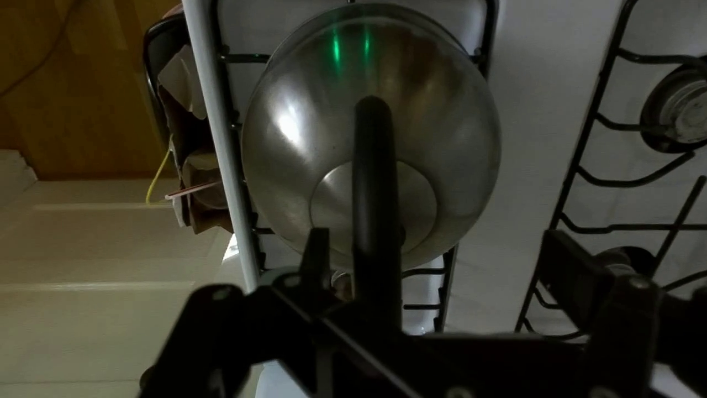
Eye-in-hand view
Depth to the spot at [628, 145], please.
396 mm.

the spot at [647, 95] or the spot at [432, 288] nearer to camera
The spot at [647, 95].

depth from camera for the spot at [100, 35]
1254 mm.

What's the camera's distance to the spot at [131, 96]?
1355 mm.

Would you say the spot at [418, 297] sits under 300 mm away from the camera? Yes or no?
No.

